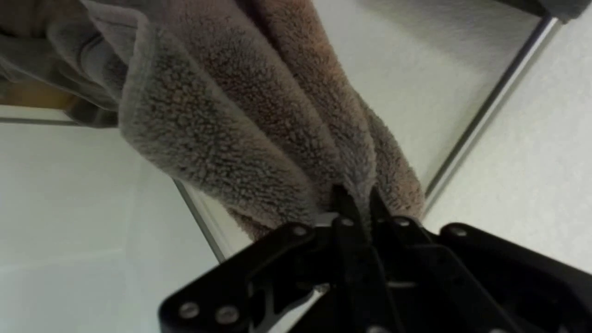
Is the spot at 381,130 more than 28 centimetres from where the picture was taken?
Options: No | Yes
No
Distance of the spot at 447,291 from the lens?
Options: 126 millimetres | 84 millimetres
84 millimetres
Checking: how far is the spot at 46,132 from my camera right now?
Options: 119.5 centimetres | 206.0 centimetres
119.5 centimetres
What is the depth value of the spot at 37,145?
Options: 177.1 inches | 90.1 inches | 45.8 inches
45.8 inches
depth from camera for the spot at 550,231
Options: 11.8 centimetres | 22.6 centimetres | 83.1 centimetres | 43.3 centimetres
43.3 centimetres
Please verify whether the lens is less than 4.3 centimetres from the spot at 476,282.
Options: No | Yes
No
